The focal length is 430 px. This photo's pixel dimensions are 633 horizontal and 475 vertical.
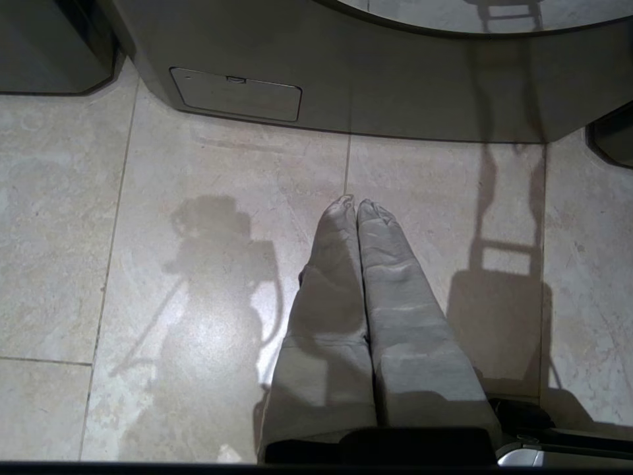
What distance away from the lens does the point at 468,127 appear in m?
0.632

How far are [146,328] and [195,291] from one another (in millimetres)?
86

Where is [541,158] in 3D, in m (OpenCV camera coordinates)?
(0.370, -0.131, 0.714)

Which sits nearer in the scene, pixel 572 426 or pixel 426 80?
pixel 426 80

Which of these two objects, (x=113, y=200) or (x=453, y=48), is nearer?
(x=453, y=48)

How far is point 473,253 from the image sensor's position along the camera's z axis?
26.84 inches

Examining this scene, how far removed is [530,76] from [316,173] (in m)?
0.315

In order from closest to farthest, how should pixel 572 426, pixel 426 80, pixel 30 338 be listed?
pixel 426 80 → pixel 30 338 → pixel 572 426

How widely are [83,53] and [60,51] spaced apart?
0.099 ft

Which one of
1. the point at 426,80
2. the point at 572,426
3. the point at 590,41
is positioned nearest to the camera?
the point at 590,41

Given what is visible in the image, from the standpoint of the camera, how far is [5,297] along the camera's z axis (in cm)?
60.9

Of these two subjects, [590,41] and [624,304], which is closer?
[590,41]

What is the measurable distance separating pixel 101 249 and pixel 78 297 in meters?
0.074

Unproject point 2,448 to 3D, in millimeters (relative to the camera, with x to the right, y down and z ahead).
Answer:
(-429, 290, 586)

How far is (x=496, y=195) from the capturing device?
697 mm

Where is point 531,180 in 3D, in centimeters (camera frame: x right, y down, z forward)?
(35.1, -9.3, 70.7)

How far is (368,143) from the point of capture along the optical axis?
686 millimetres

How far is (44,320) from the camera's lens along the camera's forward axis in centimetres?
61.0

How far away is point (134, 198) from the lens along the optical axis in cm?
63.8

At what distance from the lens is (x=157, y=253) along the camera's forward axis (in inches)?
24.94

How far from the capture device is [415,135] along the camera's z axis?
26.27 inches

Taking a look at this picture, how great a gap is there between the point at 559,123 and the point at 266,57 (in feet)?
1.392

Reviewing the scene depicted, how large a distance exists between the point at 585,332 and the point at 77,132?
838 mm
